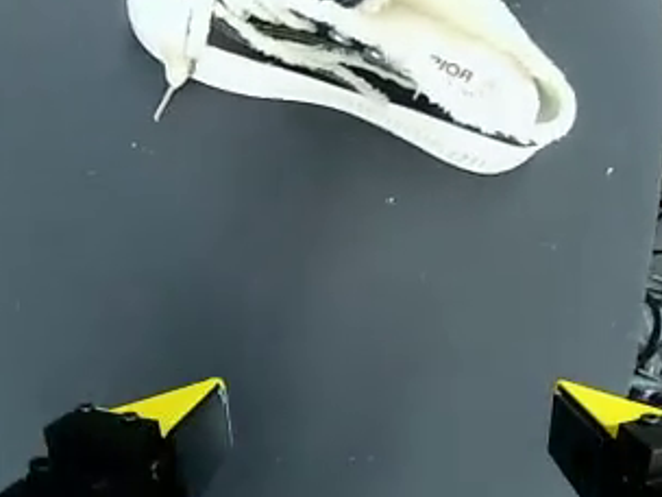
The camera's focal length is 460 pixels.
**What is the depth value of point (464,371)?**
Around 254 mm

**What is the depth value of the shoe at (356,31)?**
Around 165 mm

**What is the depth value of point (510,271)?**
Around 262 mm

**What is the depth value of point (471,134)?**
Around 226 mm

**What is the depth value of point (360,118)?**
Around 258 mm

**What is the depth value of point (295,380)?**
Around 242 mm

